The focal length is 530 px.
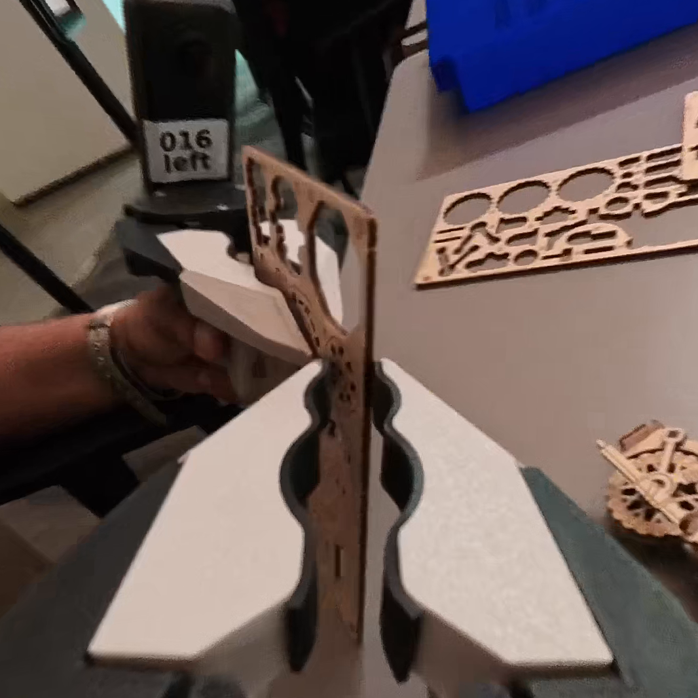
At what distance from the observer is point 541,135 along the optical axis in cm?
39.2

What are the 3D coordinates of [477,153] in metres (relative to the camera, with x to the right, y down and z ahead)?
(0.098, -0.141, 0.415)

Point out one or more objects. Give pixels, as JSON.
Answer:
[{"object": "thin laser-cut wooden parts sheet", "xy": [361, 297]}]

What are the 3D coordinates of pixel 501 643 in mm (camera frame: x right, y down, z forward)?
(19, 37, 61)

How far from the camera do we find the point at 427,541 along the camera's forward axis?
0.076m

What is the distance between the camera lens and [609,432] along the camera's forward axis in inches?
8.39

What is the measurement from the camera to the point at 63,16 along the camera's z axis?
737 millimetres

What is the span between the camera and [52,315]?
2730 millimetres

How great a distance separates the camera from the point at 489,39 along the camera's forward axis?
416 mm

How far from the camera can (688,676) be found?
0.057 meters

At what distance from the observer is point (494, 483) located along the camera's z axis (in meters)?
0.088
